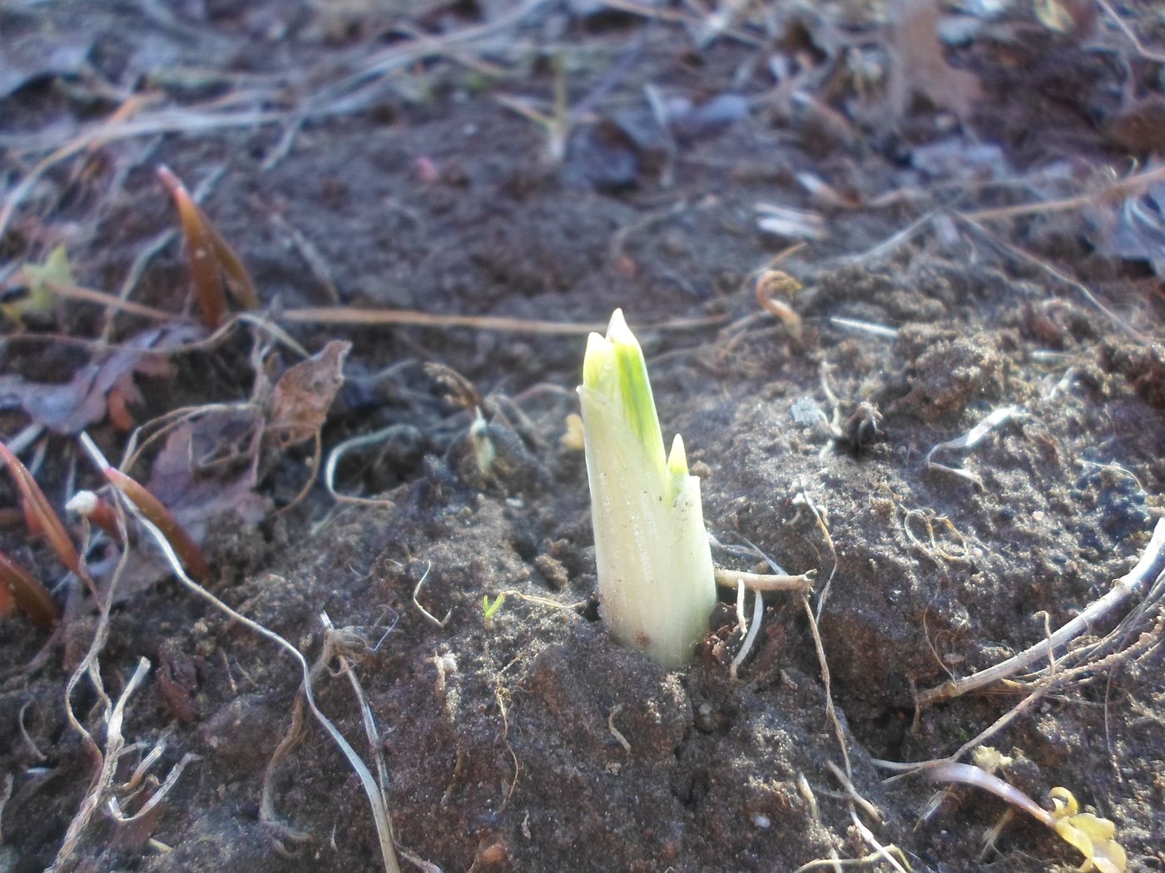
[INFO] the brown dried leaf at (200, 483) depth value (centimeters): 26
[INFO] depth reading for the pale green sprout at (642, 505) (centimeters): 20
[INFO] depth at the pale papery leaf at (308, 393) (centimeters): 26
[INFO] point (1009, 185) depth (from camera) (centimeters): 30
